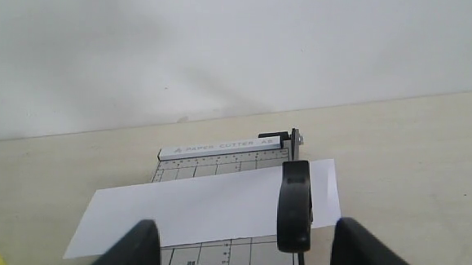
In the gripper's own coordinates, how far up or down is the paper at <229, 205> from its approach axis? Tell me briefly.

The gripper should go 15 centimetres down.

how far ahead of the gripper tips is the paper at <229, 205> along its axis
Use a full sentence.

The along-axis distance from the fingertips to the paper at <229, 205> works out to 28 centimetres.

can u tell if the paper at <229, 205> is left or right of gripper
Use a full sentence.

Horizontally, the paper at <229, 205> is offset from the gripper to the left.

